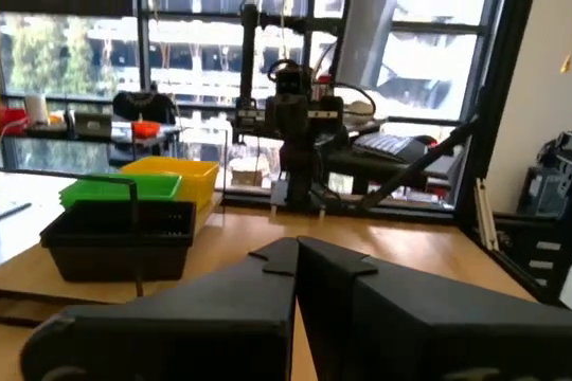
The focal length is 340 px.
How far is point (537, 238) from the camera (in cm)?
70.3
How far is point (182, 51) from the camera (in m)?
2.562
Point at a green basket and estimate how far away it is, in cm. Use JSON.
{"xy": [157, 185], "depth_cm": 61.2}
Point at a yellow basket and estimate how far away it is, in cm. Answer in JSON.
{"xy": [196, 183], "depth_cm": 62.1}
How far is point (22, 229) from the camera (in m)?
2.169
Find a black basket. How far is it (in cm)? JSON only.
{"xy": [100, 253], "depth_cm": 40.3}
